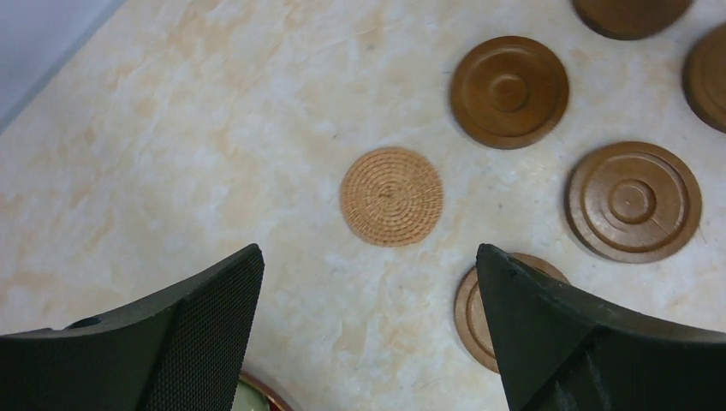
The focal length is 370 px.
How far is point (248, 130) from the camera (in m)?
0.39
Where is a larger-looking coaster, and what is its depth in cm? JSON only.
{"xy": [704, 68], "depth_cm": 32.9}
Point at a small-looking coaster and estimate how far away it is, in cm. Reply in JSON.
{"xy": [391, 192], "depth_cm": 36.1}
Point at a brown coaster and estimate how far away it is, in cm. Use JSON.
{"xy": [510, 86], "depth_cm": 35.5}
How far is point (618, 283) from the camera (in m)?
0.33
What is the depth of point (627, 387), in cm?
6.3
